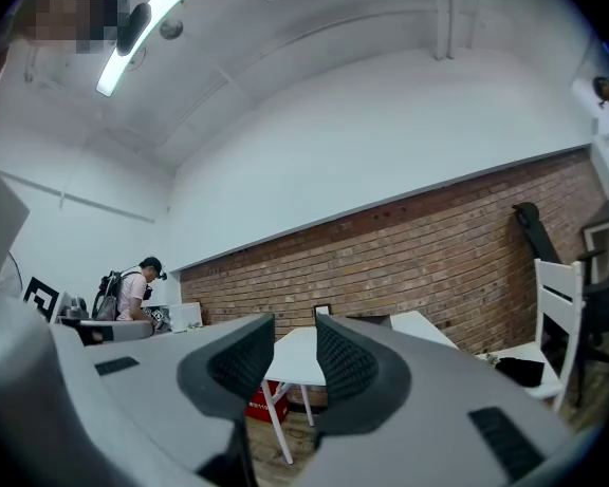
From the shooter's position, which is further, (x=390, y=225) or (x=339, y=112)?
(x=339, y=112)

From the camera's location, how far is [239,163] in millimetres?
1406

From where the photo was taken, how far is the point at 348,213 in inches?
38.60

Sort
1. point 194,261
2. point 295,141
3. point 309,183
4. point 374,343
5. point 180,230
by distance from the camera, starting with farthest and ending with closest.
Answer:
point 180,230 > point 194,261 > point 295,141 > point 309,183 > point 374,343

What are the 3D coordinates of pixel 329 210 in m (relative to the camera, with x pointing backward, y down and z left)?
(-0.978, -0.205, -0.156)

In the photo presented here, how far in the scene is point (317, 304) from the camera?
1044mm

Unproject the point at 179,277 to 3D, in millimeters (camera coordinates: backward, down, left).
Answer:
(-1759, 466, 1670)

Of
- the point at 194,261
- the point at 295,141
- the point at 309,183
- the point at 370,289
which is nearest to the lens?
the point at 370,289

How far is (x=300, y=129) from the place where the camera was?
3.886 feet

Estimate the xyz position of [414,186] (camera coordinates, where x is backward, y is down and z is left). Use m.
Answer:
(-0.800, -0.328, -0.647)

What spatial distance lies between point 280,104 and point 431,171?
159.4cm

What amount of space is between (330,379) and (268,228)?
3.597ft

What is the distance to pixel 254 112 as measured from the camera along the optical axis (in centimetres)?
151.6

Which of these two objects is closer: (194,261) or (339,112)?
(339,112)

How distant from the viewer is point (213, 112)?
1.450 metres

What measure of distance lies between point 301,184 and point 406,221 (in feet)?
2.434

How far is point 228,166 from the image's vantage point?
146.8 centimetres

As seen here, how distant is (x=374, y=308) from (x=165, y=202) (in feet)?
9.588

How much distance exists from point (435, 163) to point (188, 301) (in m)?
2.655

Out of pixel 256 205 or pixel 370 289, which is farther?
pixel 256 205

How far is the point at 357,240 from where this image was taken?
1.018 metres

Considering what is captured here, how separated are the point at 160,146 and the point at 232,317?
260.0 cm

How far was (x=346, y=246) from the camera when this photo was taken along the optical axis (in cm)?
104.1
